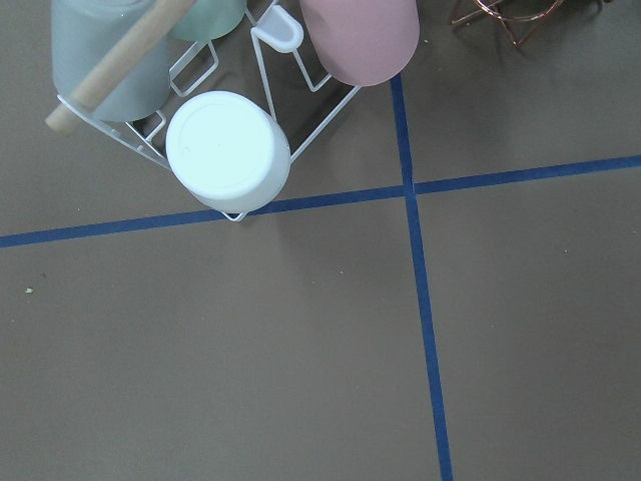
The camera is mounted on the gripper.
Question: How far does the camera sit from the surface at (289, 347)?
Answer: Close to 40.7 centimetres.

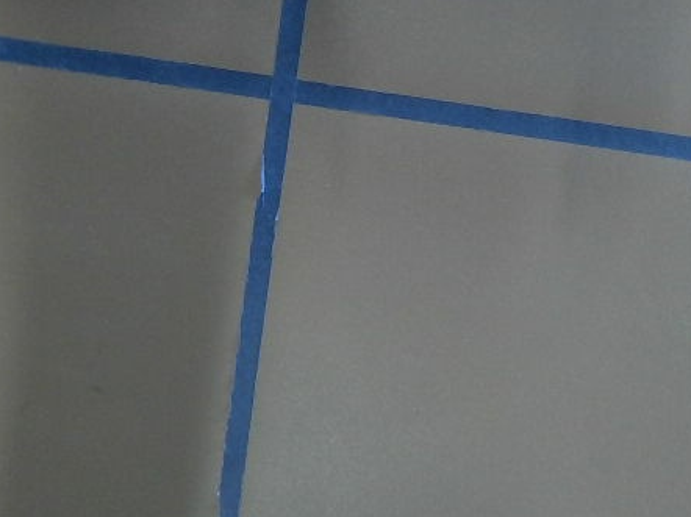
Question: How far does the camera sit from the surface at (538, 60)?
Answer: Close to 29.6 centimetres.

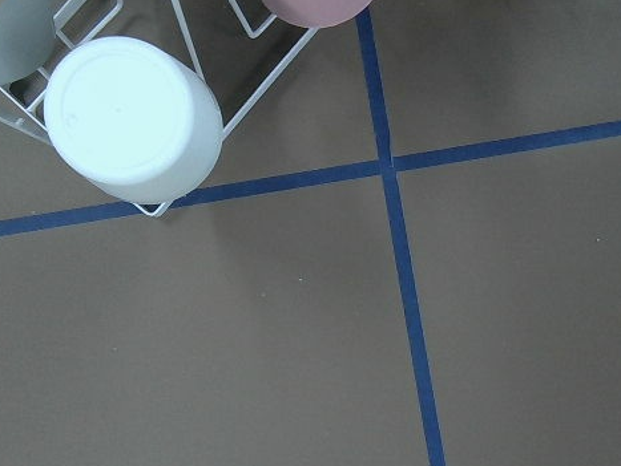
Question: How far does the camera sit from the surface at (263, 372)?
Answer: Close to 39.8 centimetres.

